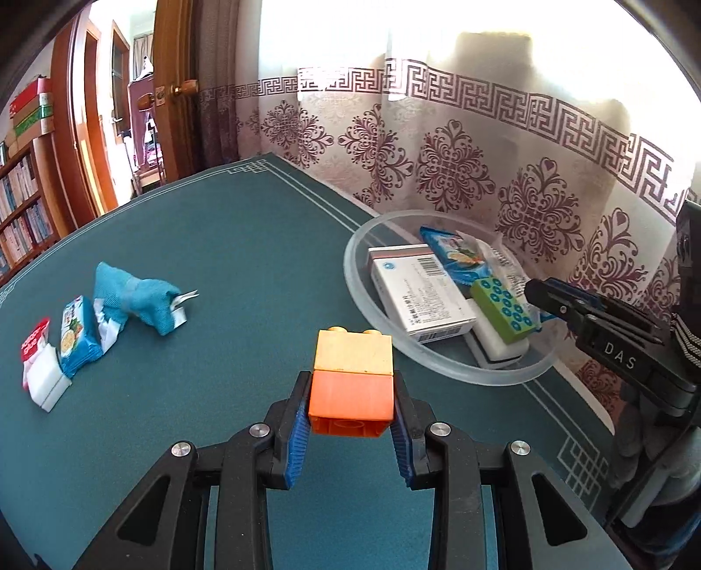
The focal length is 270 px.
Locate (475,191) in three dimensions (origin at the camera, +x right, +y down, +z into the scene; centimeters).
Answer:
(17.2, -16.3, 32.5)

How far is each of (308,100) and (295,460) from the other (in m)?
0.506

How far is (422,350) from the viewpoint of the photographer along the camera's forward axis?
0.170 metres

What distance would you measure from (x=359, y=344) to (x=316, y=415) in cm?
3.5

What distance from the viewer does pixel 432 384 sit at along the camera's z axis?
0.633ft

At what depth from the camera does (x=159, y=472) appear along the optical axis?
0.051 meters

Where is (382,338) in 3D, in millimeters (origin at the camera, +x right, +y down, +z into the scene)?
(13, 13, 114)

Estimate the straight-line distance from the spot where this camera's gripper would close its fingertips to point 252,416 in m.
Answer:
0.085

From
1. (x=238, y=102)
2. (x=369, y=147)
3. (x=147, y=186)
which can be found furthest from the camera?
(x=147, y=186)

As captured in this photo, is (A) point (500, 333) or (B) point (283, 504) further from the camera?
(A) point (500, 333)

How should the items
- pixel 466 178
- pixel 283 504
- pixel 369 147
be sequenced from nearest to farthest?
pixel 283 504 → pixel 466 178 → pixel 369 147

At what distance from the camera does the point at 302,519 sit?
0.123 m

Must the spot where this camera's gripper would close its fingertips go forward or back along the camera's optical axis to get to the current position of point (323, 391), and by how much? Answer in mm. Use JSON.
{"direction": "back", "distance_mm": 32}

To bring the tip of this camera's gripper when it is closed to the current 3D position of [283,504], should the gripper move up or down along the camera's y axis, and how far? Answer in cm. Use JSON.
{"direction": "down", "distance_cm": 8.4}

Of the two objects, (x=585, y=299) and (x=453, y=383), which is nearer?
(x=585, y=299)

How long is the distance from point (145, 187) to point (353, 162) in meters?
3.313

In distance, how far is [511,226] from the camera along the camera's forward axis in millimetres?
276

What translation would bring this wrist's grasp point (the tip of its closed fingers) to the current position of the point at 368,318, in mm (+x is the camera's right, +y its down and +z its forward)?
(11, -28, 59)

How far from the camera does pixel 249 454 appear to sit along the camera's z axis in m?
0.067

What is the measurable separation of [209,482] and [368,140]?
522 millimetres

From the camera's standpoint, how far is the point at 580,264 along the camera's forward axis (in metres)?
0.189

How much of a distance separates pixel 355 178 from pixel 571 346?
1.488ft

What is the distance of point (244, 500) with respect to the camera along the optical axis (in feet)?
0.160

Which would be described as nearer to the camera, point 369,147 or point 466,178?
point 466,178

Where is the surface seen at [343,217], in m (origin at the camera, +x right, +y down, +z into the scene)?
(-0.012, -0.119, 0.340)

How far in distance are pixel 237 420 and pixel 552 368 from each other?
28.0 cm

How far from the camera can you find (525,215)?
252mm
